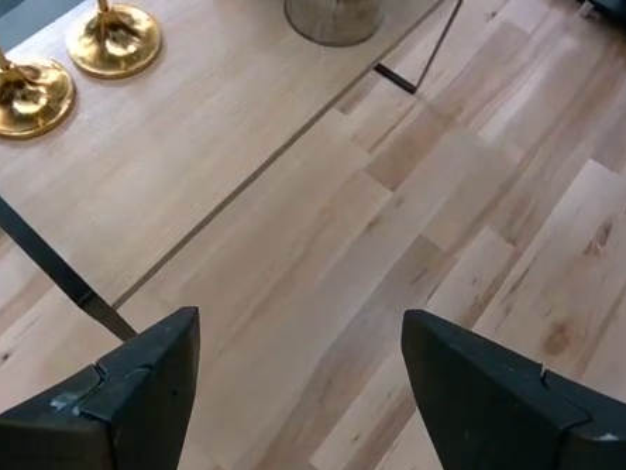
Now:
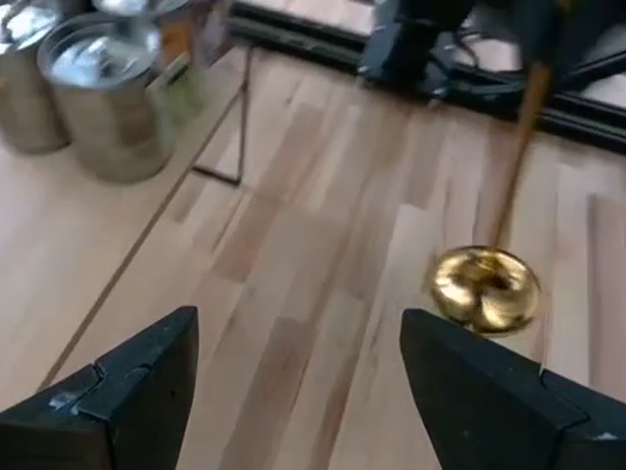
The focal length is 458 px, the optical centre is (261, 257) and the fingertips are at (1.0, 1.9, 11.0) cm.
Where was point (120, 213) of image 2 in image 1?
[314, 75]
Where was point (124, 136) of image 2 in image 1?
out of view
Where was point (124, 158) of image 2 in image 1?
[337, 11]
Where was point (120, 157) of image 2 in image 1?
[333, 7]
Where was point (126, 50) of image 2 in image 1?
out of view
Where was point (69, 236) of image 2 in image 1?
[253, 89]
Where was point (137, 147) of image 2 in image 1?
[353, 4]
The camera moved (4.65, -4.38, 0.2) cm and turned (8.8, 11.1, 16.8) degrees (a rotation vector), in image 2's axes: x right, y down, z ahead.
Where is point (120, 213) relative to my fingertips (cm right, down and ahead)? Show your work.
Match in image 1: (314, 75)
Lens distortion: small
With the camera's turn undone = (314, 75) rotated by (-8.8, -11.1, -16.8) degrees = (183, 156)
Disparity in x = 183 - 120 = 63 px
Pixels from centre = 183 - 261 = -78 px
Depth = (focal length · move right - pixels from centre · move ahead) / disparity = (458 · 4.65 - (-78) · 0.2) / 63 = (2129.7 - (-15.6)) / 63 = 2145.3 / 63 = 34.1 cm
Right of the camera = (x - centre x) · depth / focal length = (120 - 261) · 34.1 / 458 = -10.5 cm
Down from the camera = (y - centre y) · depth / focal length = (213 - 257) · 34.1 / 458 = -3.3 cm
Offset = (right, down, depth) - fingertips = (-10.5, -3.3, 34.1) - (1.0, 1.9, 11.0) = (-11.5, -5.2, 23.1) cm
Would the fingertips close on that exact spot? no
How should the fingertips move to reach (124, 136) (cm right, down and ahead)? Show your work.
Match in image 1: out of view, so can't triangulate
Estimated depth ≈ 31.3 cm
Right of the camera = (x - centre x) · depth / focal length = (124 - 261) · 31.3 / 458 = -9.4 cm
Down from the camera = (y - centre y) · depth / focal length = (136 - 257) · 31.3 / 458 = -8.3 cm
Offset = (right, down, depth) - fingertips = (-9.4, -8.3, 31.3) - (1.0, 1.9, 11.0) = (-10.4, -10.2, 20.3) cm
Would the fingertips close on that exact spot? no
